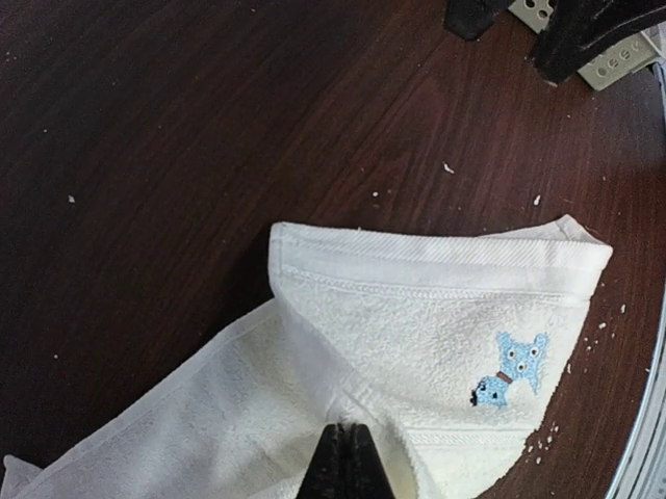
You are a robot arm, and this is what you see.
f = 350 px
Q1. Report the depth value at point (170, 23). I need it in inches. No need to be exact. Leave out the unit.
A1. 7

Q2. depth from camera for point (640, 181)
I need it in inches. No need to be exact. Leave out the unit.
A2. 10

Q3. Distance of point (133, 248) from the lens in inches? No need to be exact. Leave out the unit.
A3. 6

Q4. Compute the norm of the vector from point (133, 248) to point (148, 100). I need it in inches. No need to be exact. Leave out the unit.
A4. 3

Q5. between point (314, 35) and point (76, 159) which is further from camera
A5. point (314, 35)

